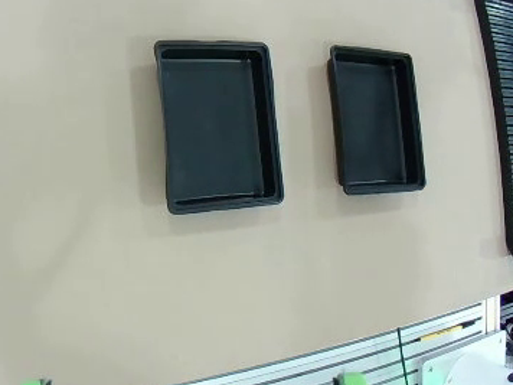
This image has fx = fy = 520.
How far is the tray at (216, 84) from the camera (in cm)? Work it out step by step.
Actual size ≈ 12.7 cm
Edges: (165, 128), (274, 117)
Size in the image = √((274 - 165)² + (128 - 117)²) = 110 px
Distance from the camera = focal length × actual size / size in the image = 520 × 12.7 / 110 = 60.0 cm
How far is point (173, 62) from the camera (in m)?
0.574
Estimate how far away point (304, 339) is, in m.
0.641
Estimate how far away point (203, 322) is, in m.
0.598
